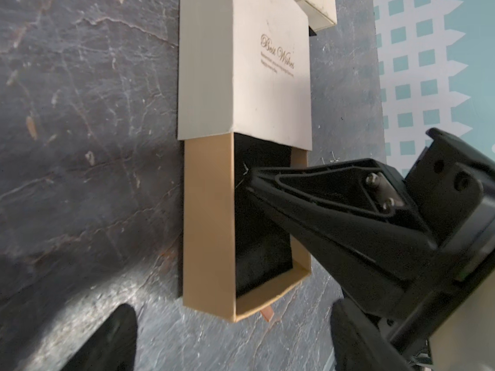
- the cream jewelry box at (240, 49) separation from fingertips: 10.6cm
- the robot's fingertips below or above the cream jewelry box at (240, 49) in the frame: below
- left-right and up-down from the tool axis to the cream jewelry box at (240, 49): right: 0.4cm; up: 6.7cm
